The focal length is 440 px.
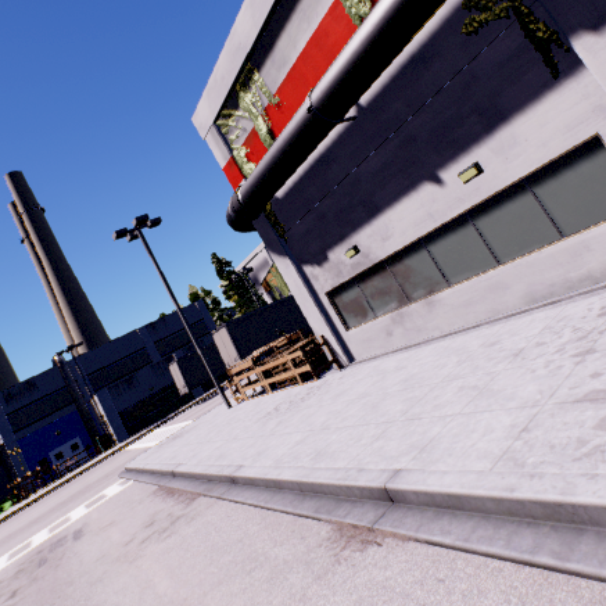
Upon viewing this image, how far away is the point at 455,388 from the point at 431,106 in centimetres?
622

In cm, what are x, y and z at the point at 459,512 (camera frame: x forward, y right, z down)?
(467, 148, 198)

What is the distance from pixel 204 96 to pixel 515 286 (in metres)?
12.1

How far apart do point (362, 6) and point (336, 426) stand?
9.35 m

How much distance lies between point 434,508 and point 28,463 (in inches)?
1934

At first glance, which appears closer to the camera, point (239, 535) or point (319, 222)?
point (239, 535)

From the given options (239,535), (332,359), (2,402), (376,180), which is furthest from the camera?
(2,402)

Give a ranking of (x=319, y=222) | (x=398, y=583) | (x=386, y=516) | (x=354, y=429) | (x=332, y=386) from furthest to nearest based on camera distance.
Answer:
(x=319, y=222) → (x=332, y=386) → (x=354, y=429) → (x=386, y=516) → (x=398, y=583)

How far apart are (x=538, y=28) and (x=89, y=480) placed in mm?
29923

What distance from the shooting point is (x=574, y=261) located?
30.0 ft

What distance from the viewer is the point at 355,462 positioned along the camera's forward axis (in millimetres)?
6676

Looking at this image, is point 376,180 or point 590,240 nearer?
point 590,240

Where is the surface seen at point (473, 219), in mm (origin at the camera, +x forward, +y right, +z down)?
(10409, 3888, -1969)

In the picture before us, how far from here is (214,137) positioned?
16.0 m

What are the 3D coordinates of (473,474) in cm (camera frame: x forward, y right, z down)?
(469, 163, 164)

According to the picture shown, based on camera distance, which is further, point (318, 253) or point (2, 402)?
point (2, 402)

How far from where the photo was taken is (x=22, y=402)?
4397 cm

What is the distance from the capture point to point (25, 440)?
43337 mm

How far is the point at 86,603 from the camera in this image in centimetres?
782

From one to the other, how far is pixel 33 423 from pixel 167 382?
1423 centimetres

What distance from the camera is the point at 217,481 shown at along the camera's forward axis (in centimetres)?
1055

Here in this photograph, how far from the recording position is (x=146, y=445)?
28623mm

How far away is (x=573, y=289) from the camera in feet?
30.9
